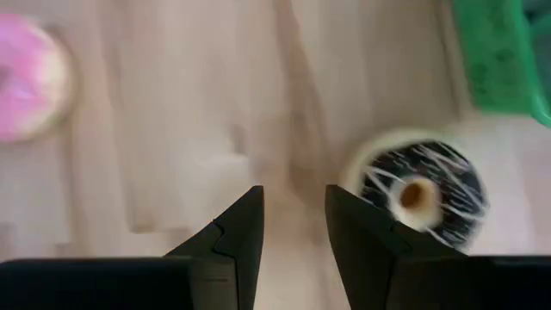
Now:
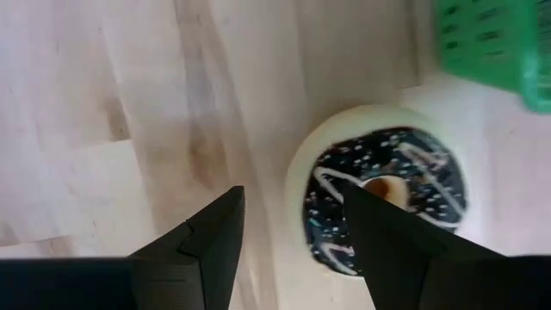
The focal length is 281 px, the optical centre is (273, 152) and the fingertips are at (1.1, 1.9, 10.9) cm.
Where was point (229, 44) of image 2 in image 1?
[321, 91]
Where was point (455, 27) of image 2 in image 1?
[481, 68]
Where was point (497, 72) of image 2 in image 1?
[515, 101]
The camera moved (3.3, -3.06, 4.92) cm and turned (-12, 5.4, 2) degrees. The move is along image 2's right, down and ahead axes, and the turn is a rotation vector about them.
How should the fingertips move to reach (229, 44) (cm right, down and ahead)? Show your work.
Match in image 1: (321, 91)
Lens distortion: small
Without the rotation = (321, 91) rotated by (12, -5.4, -2) degrees = (293, 25)
Parallax in x = 293 − 229 = 64 px
Pixels from centre = 293 − 273 = 20 px
Depth = (focal length × move right − pixels from centre × move ahead) ÷ parallax = (281 × 3.3 − 20 × 4.92) ÷ 64 = (927.3 − 98.4) ÷ 64 = 828.9 ÷ 64 = 13.0 cm
Right of the camera = (x − centre x) × depth ÷ focal length = (229 − 273) × 13.0 ÷ 281 = -2.0 cm
Down from the camera = (y − centre y) × depth ÷ focal length = (44 − 152) × 13.0 ÷ 281 = -5.0 cm
Offset = (right, down, depth) − fingertips = (-2.0, -5.0, 13.0) − (1.1, 1.9, 10.9) = (-3.1, -6.9, 2.1) cm
Between the fingers? no
